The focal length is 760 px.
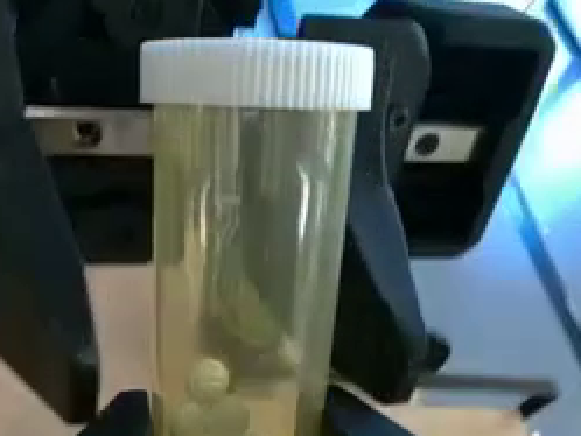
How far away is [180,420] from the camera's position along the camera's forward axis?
92mm

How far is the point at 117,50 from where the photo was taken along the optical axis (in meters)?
0.151

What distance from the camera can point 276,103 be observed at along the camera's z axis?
85 mm

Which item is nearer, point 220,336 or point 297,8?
point 220,336

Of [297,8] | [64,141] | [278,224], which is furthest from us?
[297,8]

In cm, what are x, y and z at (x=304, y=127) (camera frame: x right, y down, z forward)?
(0.1, -1.0, 8.7)

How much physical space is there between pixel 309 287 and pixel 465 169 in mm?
94

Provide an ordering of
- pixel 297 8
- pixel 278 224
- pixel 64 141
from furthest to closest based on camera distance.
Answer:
1. pixel 297 8
2. pixel 64 141
3. pixel 278 224

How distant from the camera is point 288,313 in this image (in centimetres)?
9.2

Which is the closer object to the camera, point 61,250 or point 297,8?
point 61,250

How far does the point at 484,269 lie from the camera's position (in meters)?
2.243

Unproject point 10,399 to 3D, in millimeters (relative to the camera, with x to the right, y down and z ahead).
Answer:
(-194, 125, 493)

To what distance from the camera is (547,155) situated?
9.118 ft

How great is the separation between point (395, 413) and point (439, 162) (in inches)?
11.54

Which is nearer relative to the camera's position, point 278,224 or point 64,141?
point 278,224

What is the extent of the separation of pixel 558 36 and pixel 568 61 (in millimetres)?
205

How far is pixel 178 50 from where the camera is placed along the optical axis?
8.6 centimetres

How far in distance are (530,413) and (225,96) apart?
436 millimetres

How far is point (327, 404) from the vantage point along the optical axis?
0.324 feet

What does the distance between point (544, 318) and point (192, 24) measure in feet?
7.132

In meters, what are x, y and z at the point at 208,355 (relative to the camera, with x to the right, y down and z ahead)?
(-0.010, 0.017, 0.091)

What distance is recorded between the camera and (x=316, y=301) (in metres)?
0.094

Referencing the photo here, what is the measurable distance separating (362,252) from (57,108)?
6.7cm
